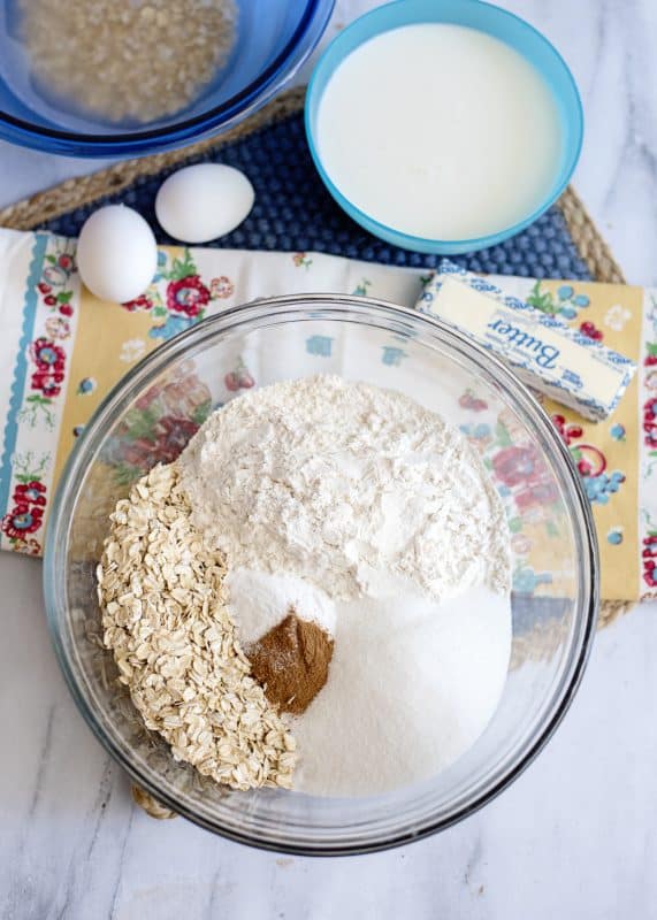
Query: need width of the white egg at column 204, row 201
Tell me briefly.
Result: roughly 0.040 metres
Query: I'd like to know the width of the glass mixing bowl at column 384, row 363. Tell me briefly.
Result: About 0.279 metres, judging by the image.
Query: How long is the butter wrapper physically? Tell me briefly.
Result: 0.118 metres end to end.
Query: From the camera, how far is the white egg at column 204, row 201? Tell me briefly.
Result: Roughly 0.771 metres.
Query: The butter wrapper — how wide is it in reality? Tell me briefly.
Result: Close to 0.035 metres.
